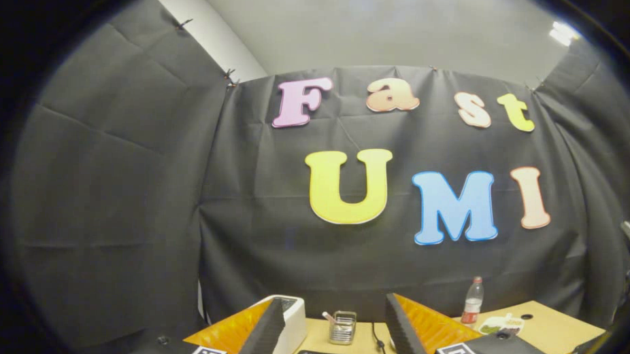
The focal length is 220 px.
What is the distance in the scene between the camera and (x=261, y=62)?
253.1 cm

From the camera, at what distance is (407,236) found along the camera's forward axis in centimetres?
75.6

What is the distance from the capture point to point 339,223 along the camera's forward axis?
82.9 centimetres

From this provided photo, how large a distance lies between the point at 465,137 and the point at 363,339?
106.3 centimetres

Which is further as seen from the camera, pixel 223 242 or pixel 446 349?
pixel 223 242

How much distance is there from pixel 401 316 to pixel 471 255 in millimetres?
843

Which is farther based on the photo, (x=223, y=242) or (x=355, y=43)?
(x=355, y=43)

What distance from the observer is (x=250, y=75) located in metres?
2.307

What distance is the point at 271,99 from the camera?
115.0cm

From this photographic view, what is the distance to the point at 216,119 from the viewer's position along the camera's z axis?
117.9 cm

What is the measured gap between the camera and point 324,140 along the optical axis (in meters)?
0.975

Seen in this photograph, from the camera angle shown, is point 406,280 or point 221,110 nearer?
point 406,280

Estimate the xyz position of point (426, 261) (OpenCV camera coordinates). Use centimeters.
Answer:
(43.2, 36.1, 70.3)

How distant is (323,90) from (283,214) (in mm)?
769

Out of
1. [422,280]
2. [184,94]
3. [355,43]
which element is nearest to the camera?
[422,280]

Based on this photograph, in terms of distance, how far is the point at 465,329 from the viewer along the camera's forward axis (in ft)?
0.209

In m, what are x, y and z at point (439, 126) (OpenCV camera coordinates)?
(0.574, -0.294, 0.885)

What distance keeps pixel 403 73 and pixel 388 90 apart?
0.197 m

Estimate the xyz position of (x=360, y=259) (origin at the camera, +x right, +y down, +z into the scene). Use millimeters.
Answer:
(176, 358, 768)

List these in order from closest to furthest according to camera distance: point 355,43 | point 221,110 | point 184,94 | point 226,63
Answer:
point 184,94 → point 221,110 → point 226,63 → point 355,43

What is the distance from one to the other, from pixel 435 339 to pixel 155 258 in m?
0.942

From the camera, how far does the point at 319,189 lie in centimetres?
89.4

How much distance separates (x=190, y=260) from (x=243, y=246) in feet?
0.885
